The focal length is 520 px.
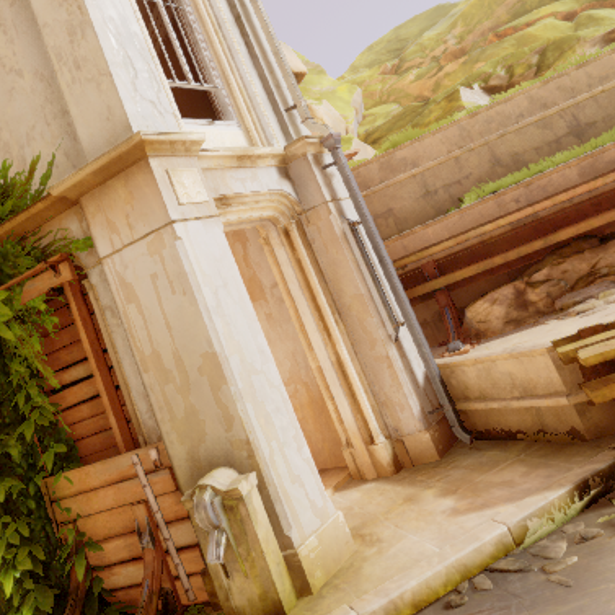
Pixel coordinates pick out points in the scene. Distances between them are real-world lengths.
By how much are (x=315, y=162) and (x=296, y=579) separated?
5.00 metres

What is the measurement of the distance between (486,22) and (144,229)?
19.7 metres

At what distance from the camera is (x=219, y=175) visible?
20.2 feet

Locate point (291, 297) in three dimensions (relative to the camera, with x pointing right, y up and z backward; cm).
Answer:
(-26, 17, -738)

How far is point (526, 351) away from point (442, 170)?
4.49 m

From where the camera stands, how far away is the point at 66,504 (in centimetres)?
583

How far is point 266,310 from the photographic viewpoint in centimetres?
820

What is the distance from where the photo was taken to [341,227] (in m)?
7.18

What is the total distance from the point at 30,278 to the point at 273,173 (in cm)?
336

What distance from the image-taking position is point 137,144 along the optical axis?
4.88 meters

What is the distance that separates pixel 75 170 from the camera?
5.62 meters

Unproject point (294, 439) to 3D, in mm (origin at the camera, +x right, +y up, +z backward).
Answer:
(-157, -1277, -5344)

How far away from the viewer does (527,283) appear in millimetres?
8040

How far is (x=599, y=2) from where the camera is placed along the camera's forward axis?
16254 mm

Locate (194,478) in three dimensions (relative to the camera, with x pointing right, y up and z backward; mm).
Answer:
(-1123, -1650, -5212)

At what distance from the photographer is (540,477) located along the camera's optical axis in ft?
18.3

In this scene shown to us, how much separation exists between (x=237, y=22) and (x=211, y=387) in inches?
218

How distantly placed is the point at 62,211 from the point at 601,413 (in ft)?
20.1

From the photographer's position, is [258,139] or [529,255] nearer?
[258,139]

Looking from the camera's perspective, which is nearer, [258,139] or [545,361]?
[545,361]

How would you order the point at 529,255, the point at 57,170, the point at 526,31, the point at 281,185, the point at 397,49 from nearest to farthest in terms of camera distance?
the point at 57,170, the point at 281,185, the point at 529,255, the point at 526,31, the point at 397,49

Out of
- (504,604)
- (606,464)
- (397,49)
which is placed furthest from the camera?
(397,49)

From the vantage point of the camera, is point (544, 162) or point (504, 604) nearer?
point (504, 604)
